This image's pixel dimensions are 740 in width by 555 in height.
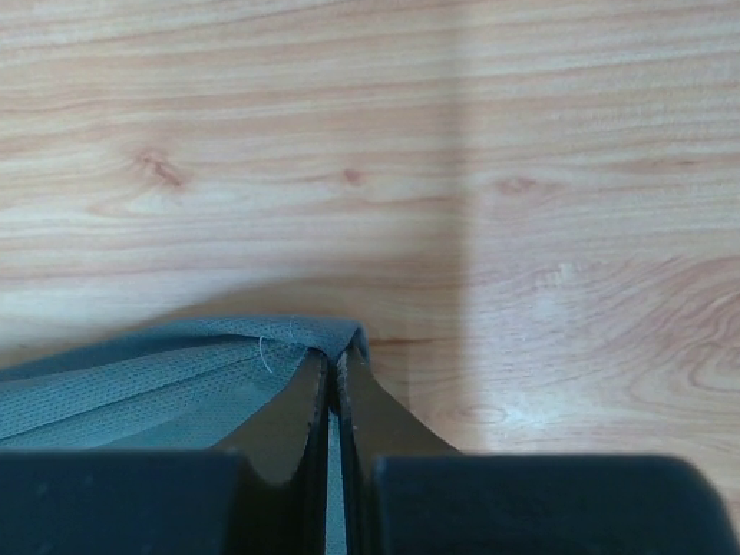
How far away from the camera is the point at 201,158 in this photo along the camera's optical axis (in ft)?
0.522

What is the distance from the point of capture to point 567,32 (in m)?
0.144

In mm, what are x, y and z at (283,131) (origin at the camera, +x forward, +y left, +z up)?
(155, 24, 41)

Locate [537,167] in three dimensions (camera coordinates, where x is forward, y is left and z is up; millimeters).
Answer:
(151, -44, 29)

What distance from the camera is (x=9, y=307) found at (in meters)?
0.174

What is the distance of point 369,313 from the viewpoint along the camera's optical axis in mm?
163

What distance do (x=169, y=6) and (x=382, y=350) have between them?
0.115 metres

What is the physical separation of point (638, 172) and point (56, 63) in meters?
0.167

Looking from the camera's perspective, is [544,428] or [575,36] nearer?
[575,36]

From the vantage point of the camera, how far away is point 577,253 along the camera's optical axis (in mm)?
154

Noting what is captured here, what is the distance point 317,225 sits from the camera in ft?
0.524

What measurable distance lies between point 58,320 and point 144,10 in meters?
0.099

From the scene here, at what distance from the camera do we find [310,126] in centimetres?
15.5

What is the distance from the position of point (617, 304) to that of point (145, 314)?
0.139m

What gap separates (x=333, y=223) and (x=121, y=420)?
101 mm

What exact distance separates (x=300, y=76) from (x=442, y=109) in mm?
40

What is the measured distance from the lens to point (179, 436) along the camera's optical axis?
18.6 cm

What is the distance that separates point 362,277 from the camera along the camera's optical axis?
0.529 feet

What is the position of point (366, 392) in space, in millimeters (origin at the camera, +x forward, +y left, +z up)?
(108, 1, -22)

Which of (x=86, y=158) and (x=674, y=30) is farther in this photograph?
(x=86, y=158)
